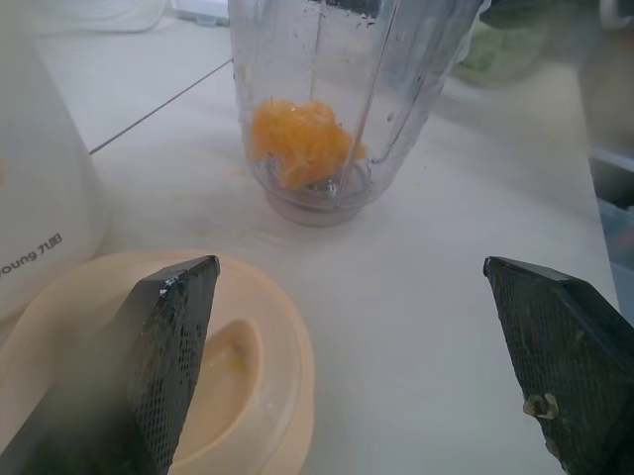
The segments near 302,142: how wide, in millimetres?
52mm
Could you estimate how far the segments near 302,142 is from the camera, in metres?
0.20m
